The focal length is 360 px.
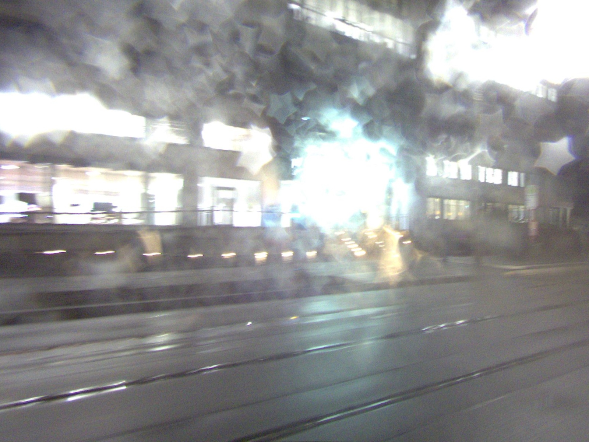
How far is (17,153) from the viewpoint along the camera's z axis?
1693cm

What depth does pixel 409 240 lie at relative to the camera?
67.7 feet

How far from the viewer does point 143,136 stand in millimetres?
19464

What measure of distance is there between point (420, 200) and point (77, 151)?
23294 mm

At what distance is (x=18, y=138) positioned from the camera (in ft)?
56.0

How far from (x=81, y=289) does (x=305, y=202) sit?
47.1 ft

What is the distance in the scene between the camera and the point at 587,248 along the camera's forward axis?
2603 cm

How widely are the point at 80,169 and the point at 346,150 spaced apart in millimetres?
15992

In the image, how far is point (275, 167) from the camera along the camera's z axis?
22848 mm

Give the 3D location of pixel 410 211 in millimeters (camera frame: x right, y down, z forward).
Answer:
(9182, -736, 28134)

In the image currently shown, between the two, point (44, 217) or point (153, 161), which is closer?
point (44, 217)

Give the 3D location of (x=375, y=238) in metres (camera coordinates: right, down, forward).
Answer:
(4.36, 0.90, 19.22)

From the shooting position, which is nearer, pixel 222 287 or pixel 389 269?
pixel 222 287

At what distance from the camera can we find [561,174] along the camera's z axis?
39.0m

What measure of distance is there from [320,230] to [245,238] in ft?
13.3

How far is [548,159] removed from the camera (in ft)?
123

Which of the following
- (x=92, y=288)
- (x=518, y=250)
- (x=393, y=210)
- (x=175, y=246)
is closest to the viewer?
(x=92, y=288)

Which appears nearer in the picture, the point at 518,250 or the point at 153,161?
the point at 153,161

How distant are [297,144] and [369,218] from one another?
51.8 feet

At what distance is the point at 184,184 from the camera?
2039 cm

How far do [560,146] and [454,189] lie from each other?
60.8 feet

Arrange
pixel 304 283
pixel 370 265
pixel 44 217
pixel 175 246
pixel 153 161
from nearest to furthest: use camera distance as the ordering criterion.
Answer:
pixel 304 283 < pixel 370 265 < pixel 175 246 < pixel 44 217 < pixel 153 161

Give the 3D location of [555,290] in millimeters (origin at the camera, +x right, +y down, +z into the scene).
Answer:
(6643, 1685, 8862)
